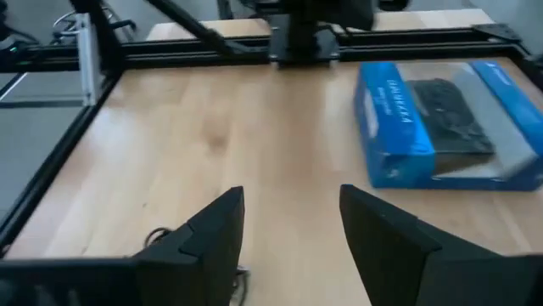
The lateral shift required before the jaws line up with the blue box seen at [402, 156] is 125 mm to the right.
Counting only the direction the gripper points, the blue box is ahead of the jaw tips by 169 mm.
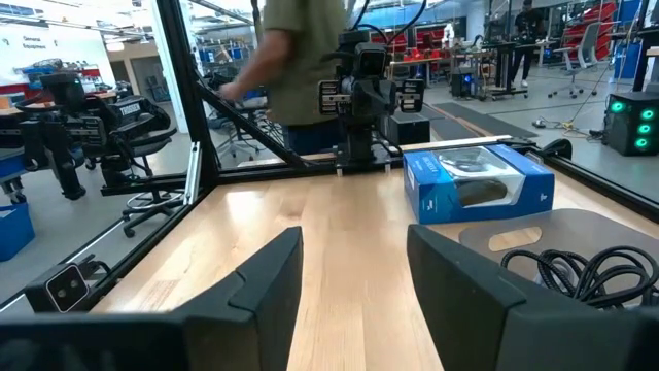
The lateral shift required before the jaws line up with the blue box seen at [470, 183] is 191 mm to the right.
Counting only the direction the gripper points, the blue box seen at [470, 183] is ahead of the jaw tips by 354 mm.
